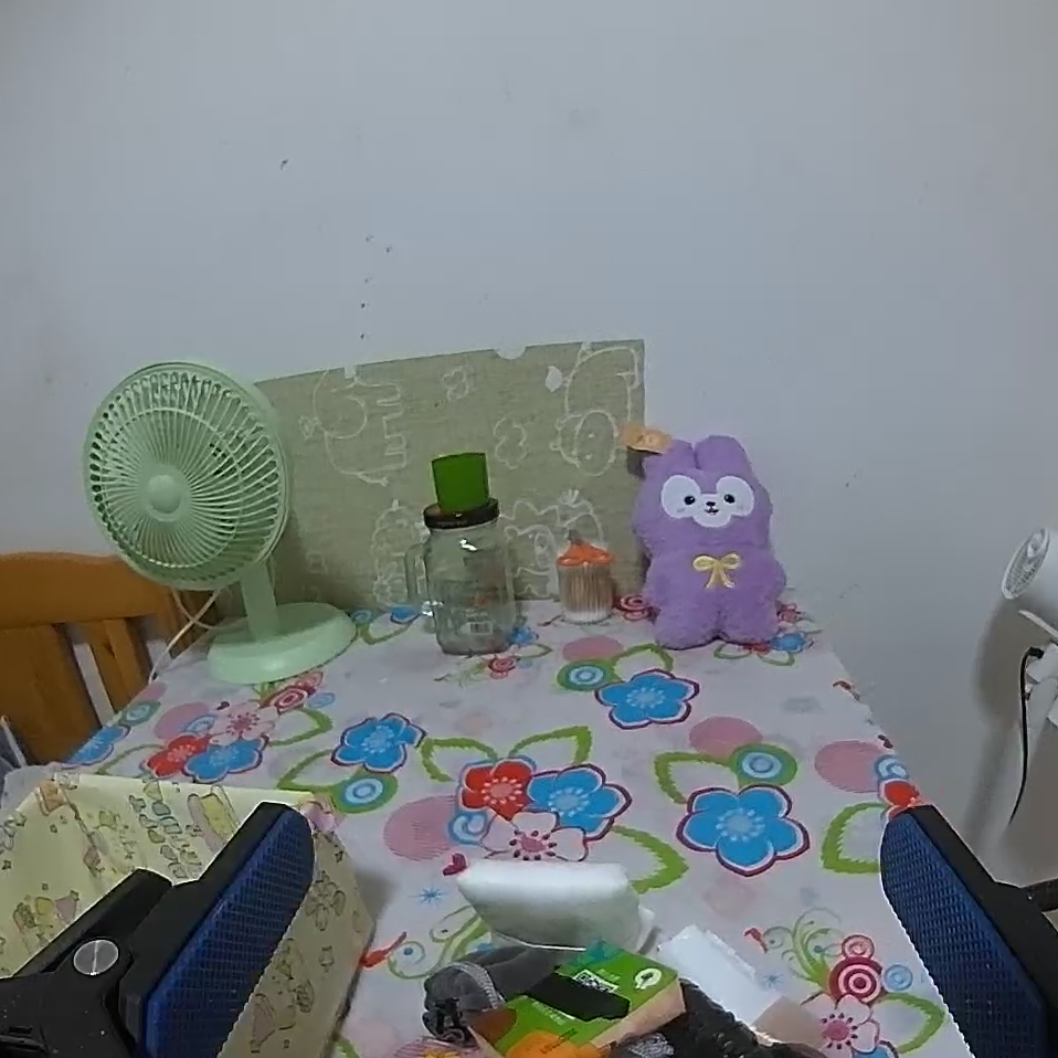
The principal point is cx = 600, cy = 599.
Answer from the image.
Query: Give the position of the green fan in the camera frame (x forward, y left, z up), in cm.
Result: 48.8, 35.1, 13.3
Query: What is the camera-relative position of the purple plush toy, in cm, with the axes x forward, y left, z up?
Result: 62.0, -10.9, 3.4
